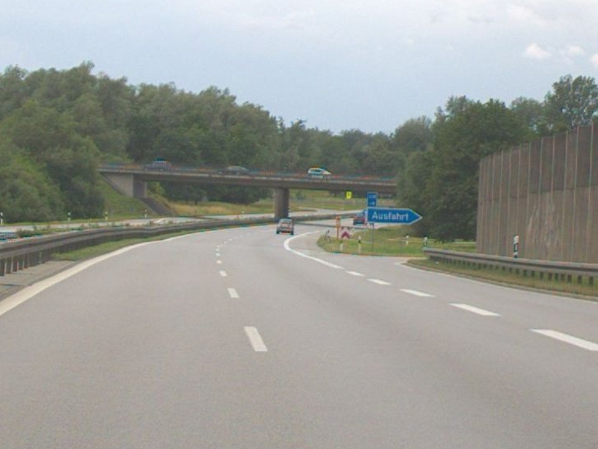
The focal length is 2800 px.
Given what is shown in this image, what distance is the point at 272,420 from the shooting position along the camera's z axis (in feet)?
66.3

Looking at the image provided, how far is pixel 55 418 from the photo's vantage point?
19920mm

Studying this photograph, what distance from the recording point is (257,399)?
22.2 m

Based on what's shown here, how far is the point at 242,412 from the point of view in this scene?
20.6m

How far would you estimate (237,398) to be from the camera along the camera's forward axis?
2227 cm

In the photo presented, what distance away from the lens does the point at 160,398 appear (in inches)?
874

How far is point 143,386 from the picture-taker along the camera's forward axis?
23.7 metres

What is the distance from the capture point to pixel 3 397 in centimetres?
2197

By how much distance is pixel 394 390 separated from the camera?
23558mm
